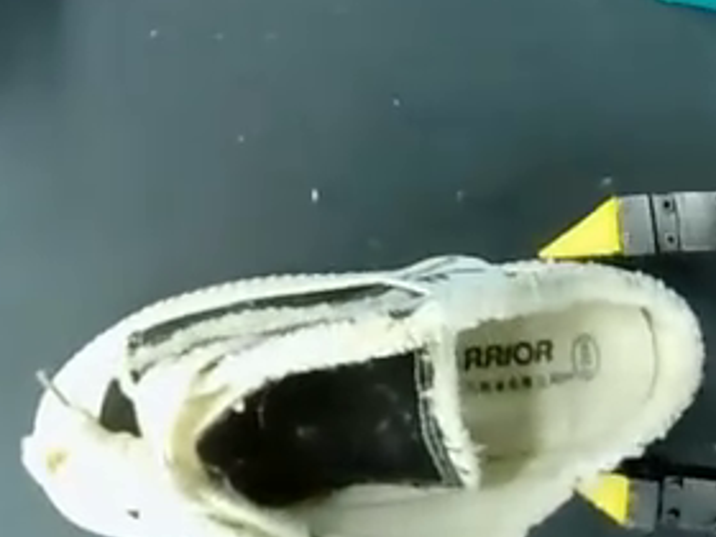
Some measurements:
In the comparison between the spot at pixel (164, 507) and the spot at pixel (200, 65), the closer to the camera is the spot at pixel (164, 507).
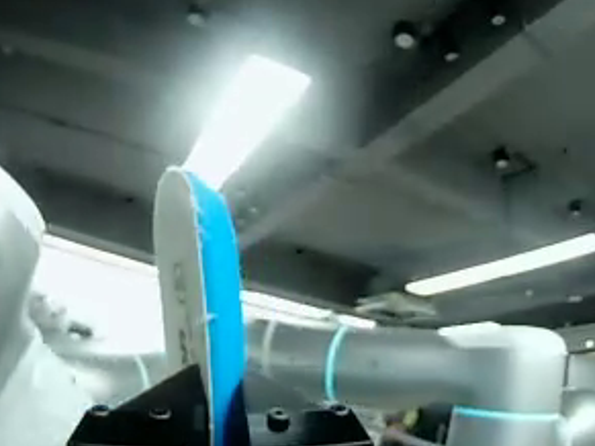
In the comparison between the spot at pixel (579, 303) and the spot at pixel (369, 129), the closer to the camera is the spot at pixel (369, 129).
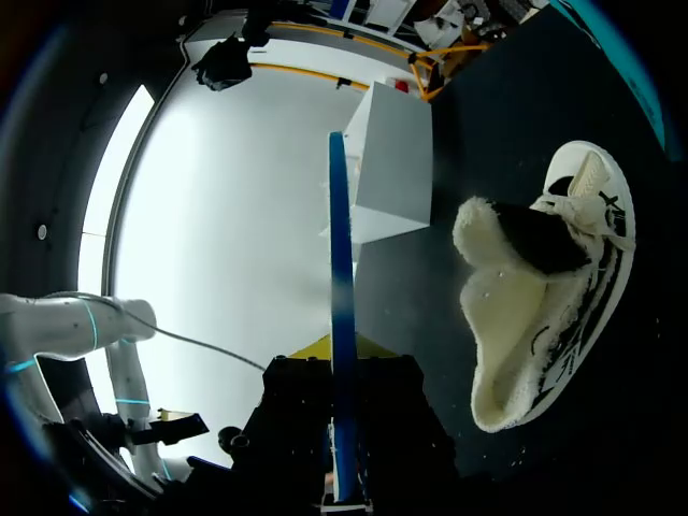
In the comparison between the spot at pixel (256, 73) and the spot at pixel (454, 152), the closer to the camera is the spot at pixel (454, 152).
